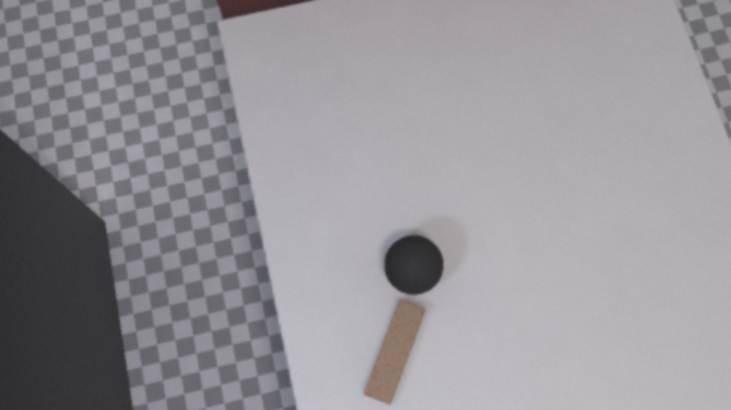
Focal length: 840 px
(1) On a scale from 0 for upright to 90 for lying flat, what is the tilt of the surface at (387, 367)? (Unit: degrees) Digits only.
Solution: 90
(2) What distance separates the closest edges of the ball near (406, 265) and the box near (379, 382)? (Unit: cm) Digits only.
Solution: 1
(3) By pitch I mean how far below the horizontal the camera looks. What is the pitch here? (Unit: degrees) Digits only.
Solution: 71
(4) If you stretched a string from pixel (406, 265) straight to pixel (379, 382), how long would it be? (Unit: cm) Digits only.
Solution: 13
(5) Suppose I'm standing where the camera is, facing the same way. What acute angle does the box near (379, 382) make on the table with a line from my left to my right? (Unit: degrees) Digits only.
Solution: 69
